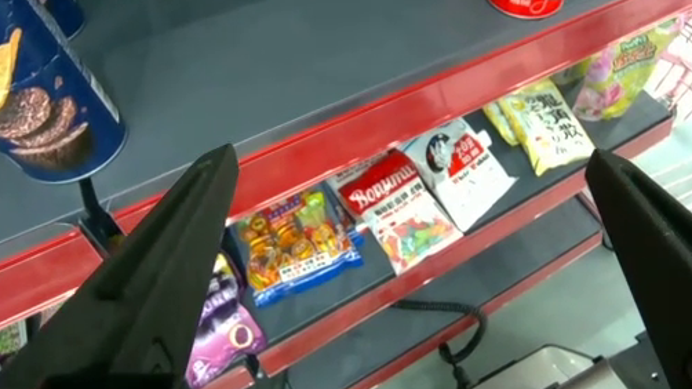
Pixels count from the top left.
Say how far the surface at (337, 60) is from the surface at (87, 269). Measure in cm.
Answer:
They're about 21.9 cm apart.
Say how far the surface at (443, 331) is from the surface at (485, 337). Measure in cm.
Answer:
They're about 15.2 cm apart.
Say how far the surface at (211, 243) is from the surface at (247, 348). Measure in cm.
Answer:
They're about 57.3 cm apart.
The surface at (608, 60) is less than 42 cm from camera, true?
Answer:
No.
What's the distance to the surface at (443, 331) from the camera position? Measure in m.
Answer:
Roughly 1.048 m.
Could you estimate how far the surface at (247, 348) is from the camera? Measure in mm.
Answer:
638 mm from the camera.
